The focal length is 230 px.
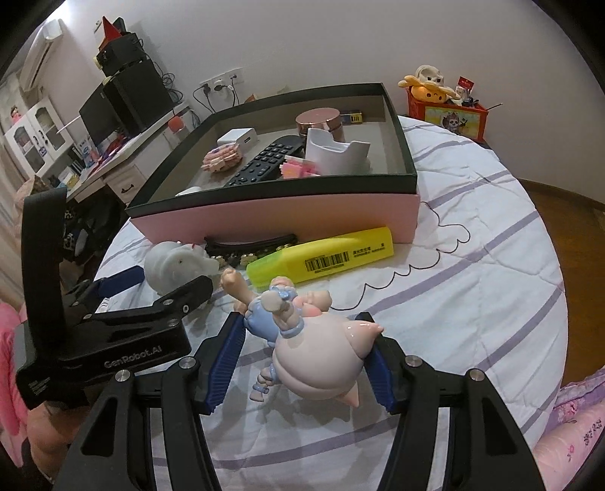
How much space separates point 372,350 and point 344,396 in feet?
0.09

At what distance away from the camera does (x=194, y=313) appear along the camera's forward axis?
0.17 m

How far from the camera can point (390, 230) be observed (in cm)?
15.3

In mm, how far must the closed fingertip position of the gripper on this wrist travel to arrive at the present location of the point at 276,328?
30

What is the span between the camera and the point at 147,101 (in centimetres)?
77.6

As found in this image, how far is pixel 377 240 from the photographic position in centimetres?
14.8

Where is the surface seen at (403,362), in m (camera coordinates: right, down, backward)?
(0.039, 0.038, -0.075)

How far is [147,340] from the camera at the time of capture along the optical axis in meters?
0.09

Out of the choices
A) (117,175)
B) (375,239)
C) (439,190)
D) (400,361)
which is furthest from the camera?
(117,175)

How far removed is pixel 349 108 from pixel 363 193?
0.23 m

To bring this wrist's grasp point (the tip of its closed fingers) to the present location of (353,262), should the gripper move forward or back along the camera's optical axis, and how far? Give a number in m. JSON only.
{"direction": "forward", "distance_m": 0.026}

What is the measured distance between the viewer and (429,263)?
0.473 feet

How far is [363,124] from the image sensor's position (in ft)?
0.90

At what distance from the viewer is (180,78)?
2.854ft

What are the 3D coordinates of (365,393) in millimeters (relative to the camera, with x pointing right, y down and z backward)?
(37, 74, -110)

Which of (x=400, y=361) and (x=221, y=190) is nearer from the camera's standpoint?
(x=400, y=361)

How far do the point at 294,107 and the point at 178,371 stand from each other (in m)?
0.35

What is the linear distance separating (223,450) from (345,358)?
4.20 inches

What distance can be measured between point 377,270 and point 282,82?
1.14 m

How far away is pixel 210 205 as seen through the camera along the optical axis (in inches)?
6.75

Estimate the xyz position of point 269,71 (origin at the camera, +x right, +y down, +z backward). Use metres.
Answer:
(-0.137, -0.895, -0.840)

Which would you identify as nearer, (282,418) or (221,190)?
(282,418)

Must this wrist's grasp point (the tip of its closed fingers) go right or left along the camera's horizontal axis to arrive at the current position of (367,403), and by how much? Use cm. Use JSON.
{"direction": "right", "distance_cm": 3.7}

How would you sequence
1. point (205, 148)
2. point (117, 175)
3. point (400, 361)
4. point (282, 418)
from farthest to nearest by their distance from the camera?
1. point (117, 175)
2. point (205, 148)
3. point (282, 418)
4. point (400, 361)

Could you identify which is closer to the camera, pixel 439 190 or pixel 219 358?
pixel 219 358

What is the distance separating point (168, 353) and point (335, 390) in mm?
82

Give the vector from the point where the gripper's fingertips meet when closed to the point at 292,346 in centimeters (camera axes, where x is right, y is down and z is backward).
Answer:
(-0.4, -0.2, 4.0)
